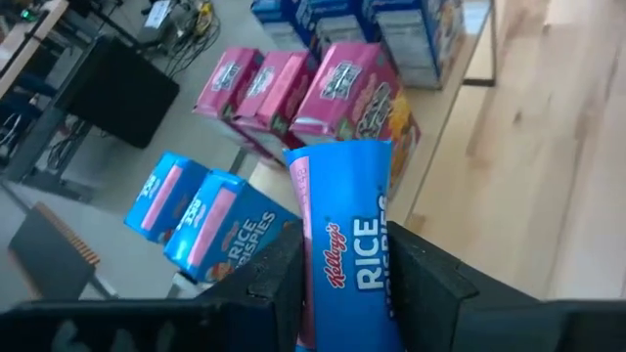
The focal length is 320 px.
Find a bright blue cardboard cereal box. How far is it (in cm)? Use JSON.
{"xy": [233, 220], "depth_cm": 22.2}
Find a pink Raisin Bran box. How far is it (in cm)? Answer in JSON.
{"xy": [355, 108], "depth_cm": 21.0}
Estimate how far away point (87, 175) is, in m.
2.704
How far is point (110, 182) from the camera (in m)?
2.490
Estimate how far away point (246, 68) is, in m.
0.276
